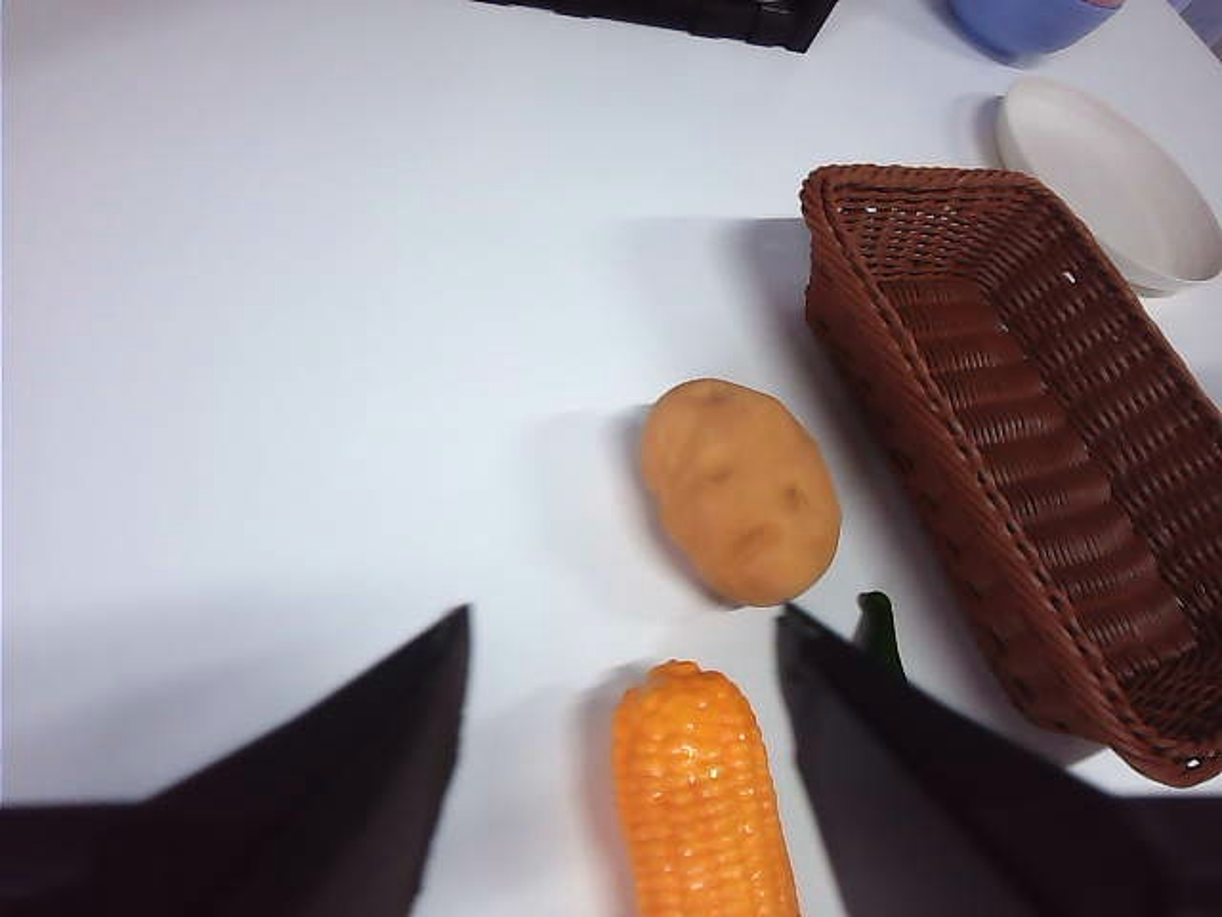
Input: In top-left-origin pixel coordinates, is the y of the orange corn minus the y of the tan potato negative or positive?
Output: positive
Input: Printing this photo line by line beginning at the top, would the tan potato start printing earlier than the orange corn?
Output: yes
